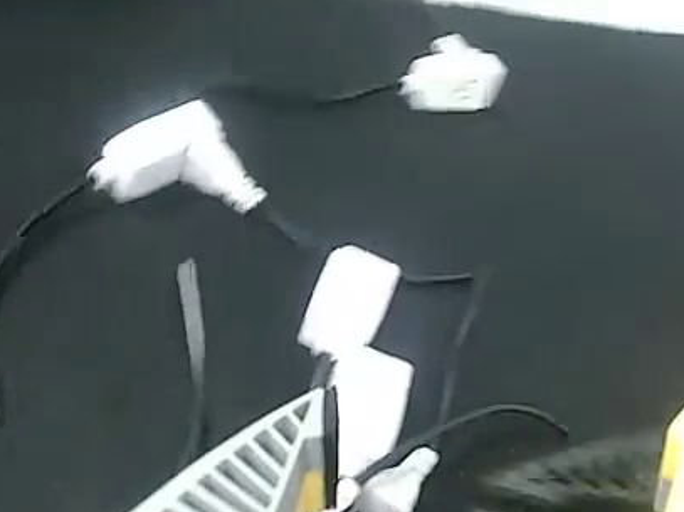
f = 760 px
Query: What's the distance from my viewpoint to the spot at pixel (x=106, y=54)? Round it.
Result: About 43 centimeters from the camera.
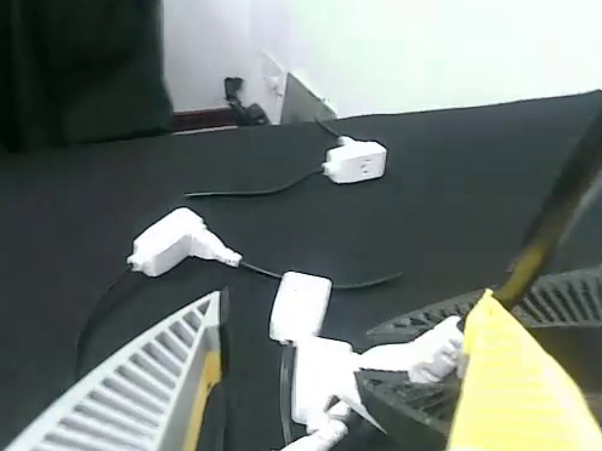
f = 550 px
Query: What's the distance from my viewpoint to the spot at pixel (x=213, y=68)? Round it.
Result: About 175 centimeters from the camera.
